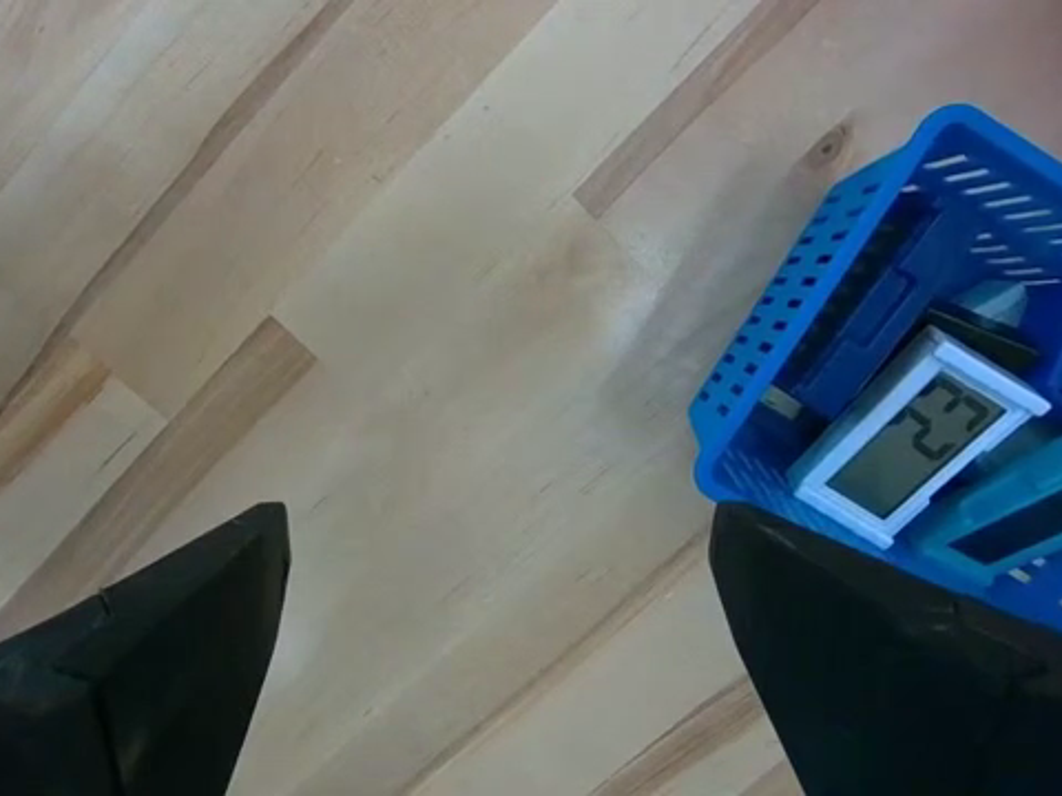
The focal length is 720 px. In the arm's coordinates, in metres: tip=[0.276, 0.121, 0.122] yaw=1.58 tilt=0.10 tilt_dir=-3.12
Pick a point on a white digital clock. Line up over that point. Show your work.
White digital clock: at (943, 405)
Spot straight below the gripper: (471, 360)
Offset right in the image ≈ 0.135 m
Offset up in the image ≈ -0.005 m
Image right, in the arm's axes = (cos(yaw), sin(yaw)) = (cos(1.58), sin(1.58)) = (-0.009, 1.000)
Image up, in the arm's axes = (-sin(yaw), cos(yaw)) = (-1.000, -0.009)
Move = offset right × image right + offset up × image up = 0.135 × (-0.009, 1.000) + (-0.005) × (-1.000, -0.009) = (0.004, 0.135) m
Goal = tip + move = (0.276, 0.121) + (0.004, 0.135) = (0.280, 0.256) m
Length of the move = √(0.004² + 0.135²) = 0.135 m
Lined up to begin with (within 0.02 m)? 0.135 ≥ 0.02, so no
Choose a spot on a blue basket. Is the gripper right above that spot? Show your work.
Blue basket: at (1045, 220)
Spot straight below the gripper: (471, 360)
Offset right in the image ≈ 0.150 m
Offset up in the image ≈ 0.047 m
Image right, in the arm's axes = (cos(yaw), sin(yaw)) = (cos(1.58), sin(1.58)) = (-0.009, 1.000)
Image up, in the arm's axes = (-sin(yaw), cos(yaw)) = (-1.000, -0.009)
Move = offset right × image right + offset up × image up = 0.150 × (-0.009, 1.000) + 0.047 × (-1.000, -0.009) = (-0.048, 0.150) m
Goal = tip + move = (0.276, 0.121) + (-0.048, 0.150) = (0.228, 0.271) m
Length of the move = √((-0.048)² + 0.150²) = 0.157 m
Lined up (within 0.02 m)? 0.157 ≥ 0.02, so no
